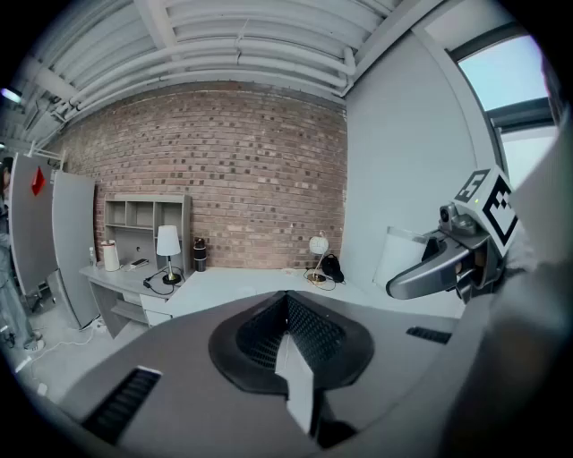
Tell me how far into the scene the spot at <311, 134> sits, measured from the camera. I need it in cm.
110.5 centimetres

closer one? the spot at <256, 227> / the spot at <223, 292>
the spot at <223, 292>

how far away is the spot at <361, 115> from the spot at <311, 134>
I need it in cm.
53.4 centimetres

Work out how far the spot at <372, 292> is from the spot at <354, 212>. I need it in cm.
67.9 centimetres

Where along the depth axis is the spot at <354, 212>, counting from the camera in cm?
113.2 centimetres

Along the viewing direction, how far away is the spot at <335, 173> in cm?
120.1 centimetres

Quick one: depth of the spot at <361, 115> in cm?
96.3 centimetres

